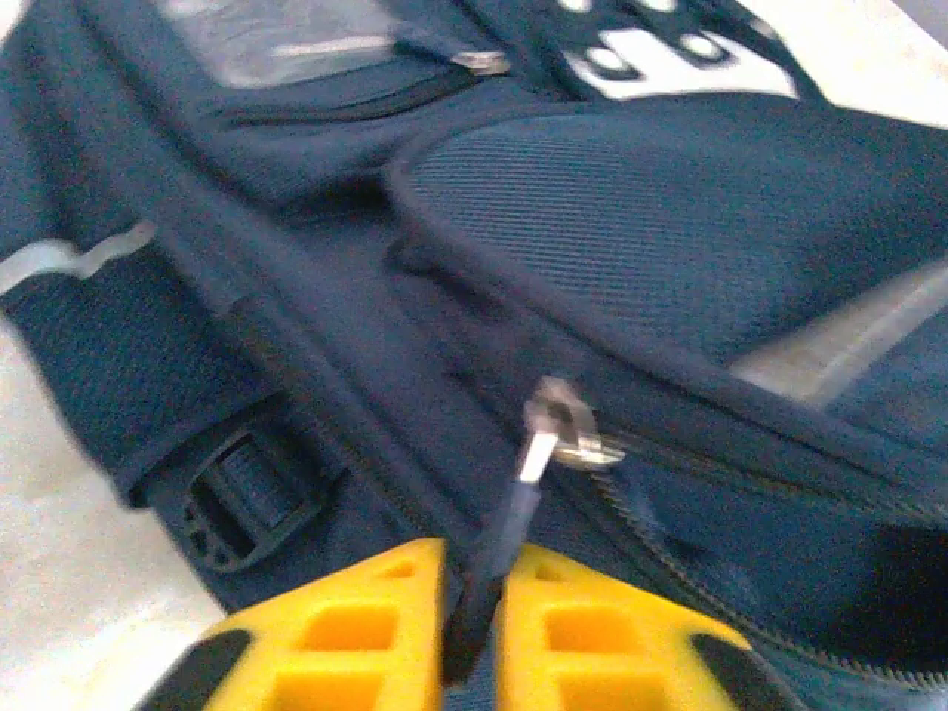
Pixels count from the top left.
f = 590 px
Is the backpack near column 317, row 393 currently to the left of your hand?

Yes.

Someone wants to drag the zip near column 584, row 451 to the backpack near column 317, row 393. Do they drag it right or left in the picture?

Left.

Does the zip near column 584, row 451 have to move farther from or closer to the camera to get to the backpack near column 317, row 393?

Farther.

